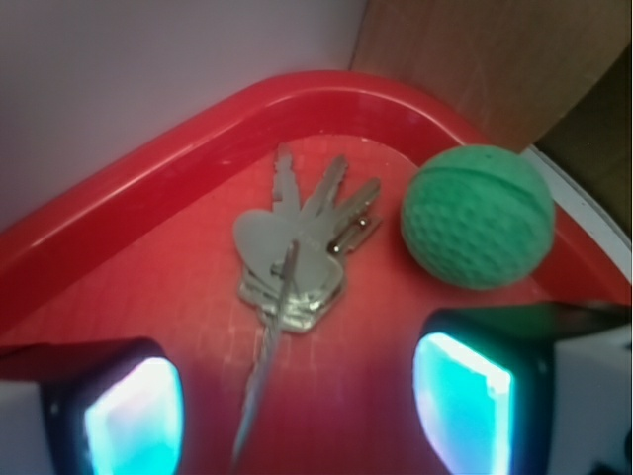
Judging by eye, the silver keys located at (292,252) are 10 cm from the camera.
Measured from the camera, the red tray located at (199,148) is 10 cm away.
The estimated depth of the teal-green ball located at (477,217) from the camera is 8 cm.
Along the camera's viewing axis, the surface at (520,168) is 8 cm out.
The estimated depth of the surface at (303,449) from the camera is 9 cm.
From the teal-green ball located at (477,217) to the red tray located at (199,148) it is 8 cm.
The silver keys located at (292,252) and the surface at (303,449) sit about 5 cm from each other.
The z-distance from the camera to the surface at (495,205) is 7 cm.
